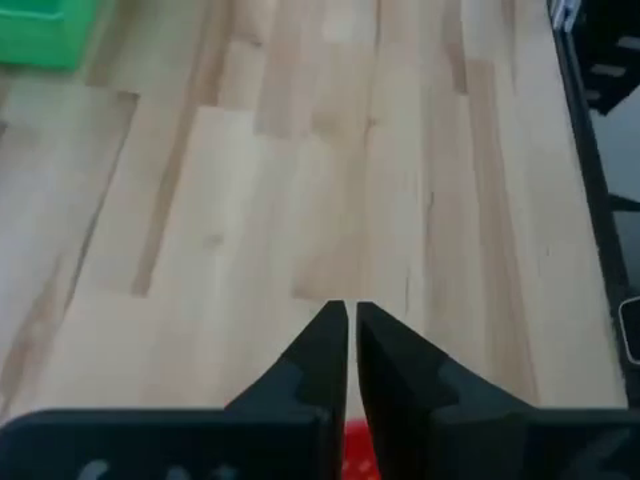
(1) Farther one, the spot at pixel [336, 323] or the spot at pixel [536, 146]?
Solution: The spot at pixel [536, 146]
(2) How far is the spot at pixel [91, 182] from me, looking through this camera, in metres?
Solution: Roughly 0.288 meters
(3) What's the length of the vector from the spot at pixel [186, 224] to the spot at pixel [336, 323], in metres?
Solution: Roughly 0.219 meters
(4) How far away from the viewer does the spot at pixel [70, 202] sit, in metres?
Solution: Roughly 0.280 meters
(5) please estimate depth for the spot at pixel [186, 224]
Answer in metres.
Solution: Roughly 0.288 meters
(6) How far away does the spot at pixel [454, 211] sit from the point where this was shot, in metres?
Solution: Roughly 0.330 meters
(7) Tell me the distance between the camera and the spot at pixel [4, 179]. Answer in metres.
Solution: Roughly 0.278 meters
